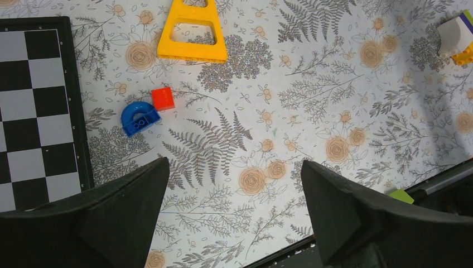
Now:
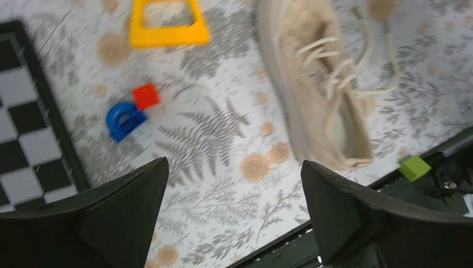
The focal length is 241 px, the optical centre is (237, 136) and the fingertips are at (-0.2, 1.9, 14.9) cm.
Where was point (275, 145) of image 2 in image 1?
[273, 161]
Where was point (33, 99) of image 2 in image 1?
[60, 86]
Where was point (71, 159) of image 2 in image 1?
[80, 147]
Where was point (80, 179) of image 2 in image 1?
[85, 167]
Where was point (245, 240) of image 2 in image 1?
[234, 254]
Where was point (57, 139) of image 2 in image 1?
[72, 126]
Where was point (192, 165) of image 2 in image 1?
[194, 170]
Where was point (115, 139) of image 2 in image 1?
[126, 133]
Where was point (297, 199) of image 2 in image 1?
[289, 217]
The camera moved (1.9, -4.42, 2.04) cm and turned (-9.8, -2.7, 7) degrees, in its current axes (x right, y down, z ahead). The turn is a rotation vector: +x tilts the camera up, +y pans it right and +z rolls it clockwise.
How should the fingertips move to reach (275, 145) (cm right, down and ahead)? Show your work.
Same point in image 1: (273, 161)
Lens distortion: small
With the camera's turn undone = (273, 161) rotated by (9.8, 2.7, -7) degrees = (285, 114)
Disparity in y = 114 − 145 = -31 px
Pixels from centre = 114 − 136 = -22 px
Depth = (focal length × move down − pixels from centre × move ahead) ÷ disparity = (241 × (-4.42) − (-22) × 2.04) ÷ (-31) = (-1065.22 − (-44.88)) ÷ (-31) = -1020.34 ÷ (-31) = 32.9 cm
Right of the camera = (x − centre x) × depth ÷ focal length = (275 − 237) × 32.9 ÷ 241 = 5.2 cm
Down from the camera = (y − centre y) × depth ÷ focal length = (145 − 136) × 32.9 ÷ 241 = 1.2 cm
Offset = (right, down, depth) − fingertips = (5.2, 1.2, 32.9) − (-0.2, 1.9, 14.9) = (5.4, -0.7, 18.0) cm
Between the fingers? no
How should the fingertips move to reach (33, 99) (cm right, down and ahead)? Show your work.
Same point in image 1: (60, 86)
Lens distortion: small
With the camera's turn undone = (60, 86) rotated by (9.8, 2.7, -7) degrees = (63, 66)
Disparity in y = 66 − 99 = -33 px
Pixels from centre = 66 − 136 = -70 px
Depth = (focal length × move down − pixels from centre × move ahead) ÷ disparity = (241 × (-4.42) − (-70) × 2.04) ÷ (-33) = (-1065.22 − (-142.8)) ÷ (-33) = -922.42 ÷ (-33) = 28.0 cm
Right of the camera ≈ -24.1 cm
Down from the camera ≈ -4.4 cm
Offset = (right, down, depth) − fingertips = (-24.1, -4.4, 28.0) − (-0.2, 1.9, 14.9) = (-23.9, -6.3, 13.1) cm
Between the fingers? no
